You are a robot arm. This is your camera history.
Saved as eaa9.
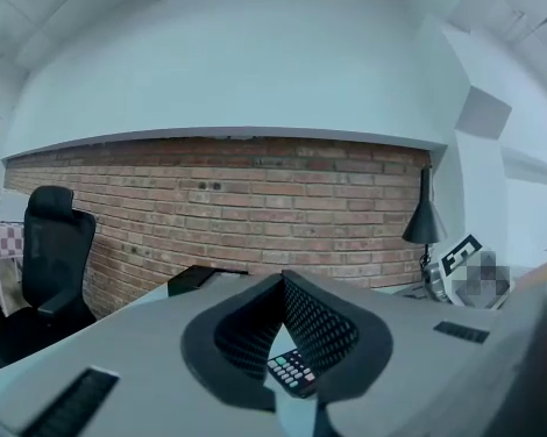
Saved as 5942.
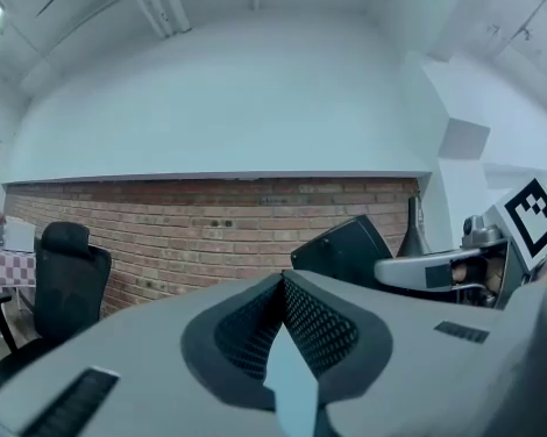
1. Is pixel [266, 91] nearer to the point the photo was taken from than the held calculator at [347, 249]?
No.
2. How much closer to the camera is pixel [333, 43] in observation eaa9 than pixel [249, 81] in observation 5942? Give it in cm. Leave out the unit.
23.7
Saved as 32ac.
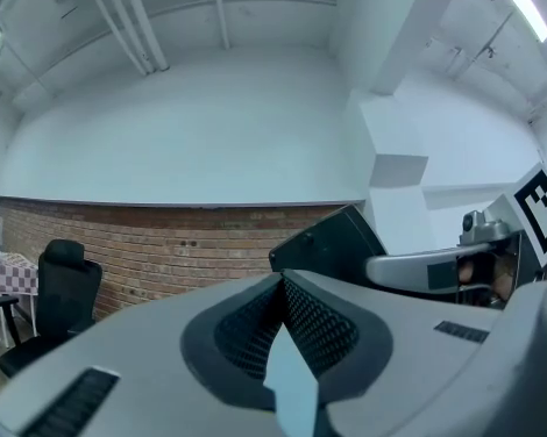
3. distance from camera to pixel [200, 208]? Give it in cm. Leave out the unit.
108.2
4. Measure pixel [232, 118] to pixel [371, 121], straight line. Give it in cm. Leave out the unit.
90.4
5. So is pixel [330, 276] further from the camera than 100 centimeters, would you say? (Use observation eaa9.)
No.
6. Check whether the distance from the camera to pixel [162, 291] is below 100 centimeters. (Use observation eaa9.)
Yes.
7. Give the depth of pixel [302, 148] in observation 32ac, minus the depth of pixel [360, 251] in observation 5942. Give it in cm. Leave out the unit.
83.6
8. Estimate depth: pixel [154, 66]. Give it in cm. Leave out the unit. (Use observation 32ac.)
110.7
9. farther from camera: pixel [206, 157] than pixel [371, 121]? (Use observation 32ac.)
Yes.
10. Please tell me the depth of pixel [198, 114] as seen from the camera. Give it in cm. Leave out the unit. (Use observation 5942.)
77.1
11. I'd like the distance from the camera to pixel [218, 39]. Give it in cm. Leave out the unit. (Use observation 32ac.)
111.9
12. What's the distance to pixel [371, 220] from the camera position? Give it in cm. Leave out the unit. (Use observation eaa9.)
70.2
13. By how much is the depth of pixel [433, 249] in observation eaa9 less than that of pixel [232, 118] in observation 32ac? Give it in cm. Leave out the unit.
36.6
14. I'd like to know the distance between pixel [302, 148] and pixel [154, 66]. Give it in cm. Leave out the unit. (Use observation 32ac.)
167.8
